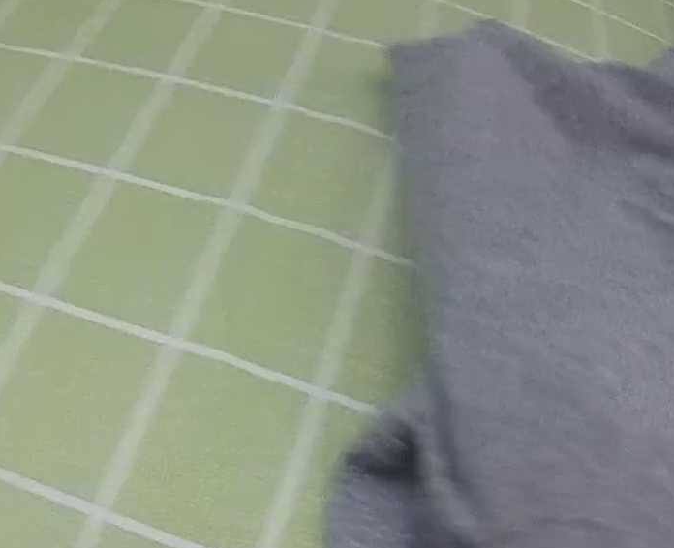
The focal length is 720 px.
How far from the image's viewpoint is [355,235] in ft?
0.67

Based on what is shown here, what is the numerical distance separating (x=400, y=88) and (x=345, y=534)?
0.14m

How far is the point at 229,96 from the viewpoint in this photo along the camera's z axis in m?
0.23

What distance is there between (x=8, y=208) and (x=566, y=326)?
0.15 m

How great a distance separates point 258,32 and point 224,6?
0.02 meters

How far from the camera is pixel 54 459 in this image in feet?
0.50

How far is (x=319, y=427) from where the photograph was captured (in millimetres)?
169

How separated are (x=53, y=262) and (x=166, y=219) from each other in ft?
0.11

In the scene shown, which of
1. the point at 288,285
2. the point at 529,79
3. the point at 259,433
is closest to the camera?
the point at 259,433

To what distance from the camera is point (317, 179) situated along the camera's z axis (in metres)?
0.21

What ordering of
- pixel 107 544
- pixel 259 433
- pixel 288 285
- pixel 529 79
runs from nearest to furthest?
1. pixel 107 544
2. pixel 259 433
3. pixel 288 285
4. pixel 529 79

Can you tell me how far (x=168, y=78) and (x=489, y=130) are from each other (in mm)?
103

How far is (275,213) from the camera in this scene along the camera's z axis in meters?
0.20

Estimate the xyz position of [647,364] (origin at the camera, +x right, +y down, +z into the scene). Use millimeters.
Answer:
(84, 20, 180)

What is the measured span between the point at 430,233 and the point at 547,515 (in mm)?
77

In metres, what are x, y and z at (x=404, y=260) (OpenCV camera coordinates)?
(0.019, -0.004, 0.202)

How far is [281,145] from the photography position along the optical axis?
22.0 centimetres

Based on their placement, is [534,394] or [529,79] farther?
[529,79]

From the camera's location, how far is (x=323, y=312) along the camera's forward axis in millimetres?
188

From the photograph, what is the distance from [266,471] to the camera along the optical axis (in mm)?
161

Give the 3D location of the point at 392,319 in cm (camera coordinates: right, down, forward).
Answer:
(1.5, 1.2, 19.1)

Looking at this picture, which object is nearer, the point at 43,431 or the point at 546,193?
the point at 43,431

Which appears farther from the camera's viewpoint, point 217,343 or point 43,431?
point 217,343
